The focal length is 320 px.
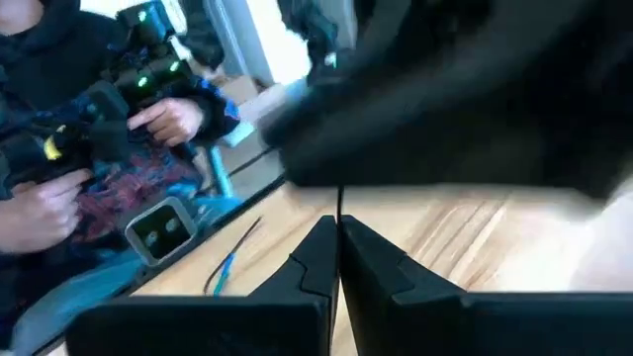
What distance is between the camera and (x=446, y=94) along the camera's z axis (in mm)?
81

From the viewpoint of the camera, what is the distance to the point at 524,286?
0.169m

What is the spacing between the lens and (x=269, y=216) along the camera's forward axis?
308mm

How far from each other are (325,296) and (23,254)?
2.394 ft

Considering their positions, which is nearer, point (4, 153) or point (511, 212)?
point (511, 212)

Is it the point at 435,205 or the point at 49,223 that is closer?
the point at 435,205

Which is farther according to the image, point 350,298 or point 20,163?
point 20,163

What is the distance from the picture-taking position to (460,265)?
193 mm

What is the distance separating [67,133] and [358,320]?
59.9cm

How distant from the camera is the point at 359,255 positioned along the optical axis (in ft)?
0.250

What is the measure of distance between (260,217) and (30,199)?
0.462m

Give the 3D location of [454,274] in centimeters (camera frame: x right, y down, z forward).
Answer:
(8.1, 5.7, 18.9)

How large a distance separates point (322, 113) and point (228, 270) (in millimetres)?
212

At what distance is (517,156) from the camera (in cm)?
8.6

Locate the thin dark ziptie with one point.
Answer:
(339, 202)

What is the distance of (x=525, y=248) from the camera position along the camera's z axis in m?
0.188

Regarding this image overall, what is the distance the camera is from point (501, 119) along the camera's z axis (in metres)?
0.083

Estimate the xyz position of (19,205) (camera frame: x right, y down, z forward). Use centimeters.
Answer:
(-48.3, 4.4, 51.4)
